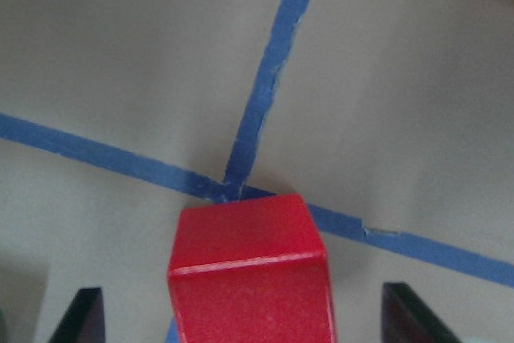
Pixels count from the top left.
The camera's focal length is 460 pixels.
wrist-cam end effector alignment to the red block at pixel (250,285) (centimetres; positive means right and up)	[+0.2, +1.3]
the red block at pixel (250,285) range from camera (centimetres)	14.0
